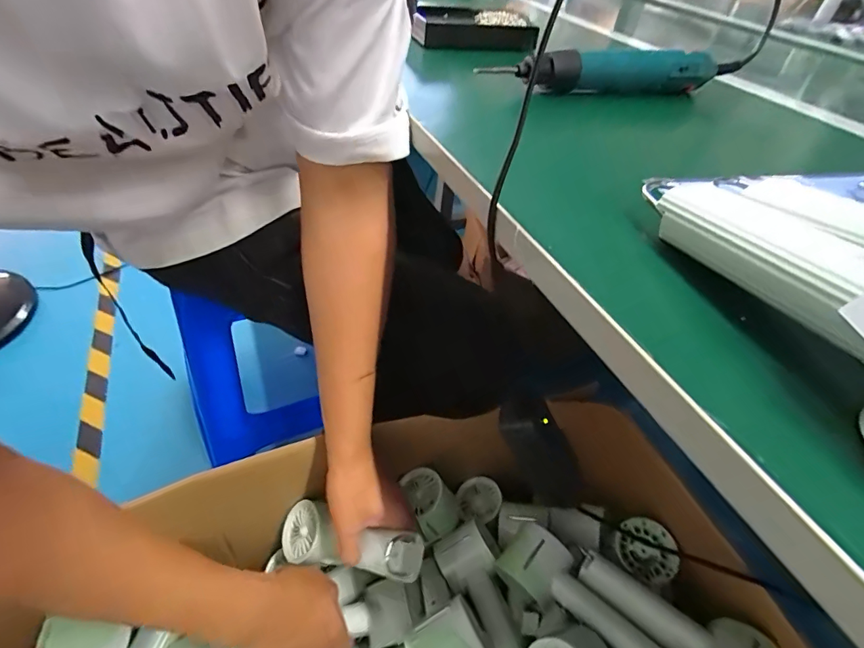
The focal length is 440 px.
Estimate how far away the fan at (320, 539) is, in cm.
45.0
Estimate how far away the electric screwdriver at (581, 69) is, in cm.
40.4
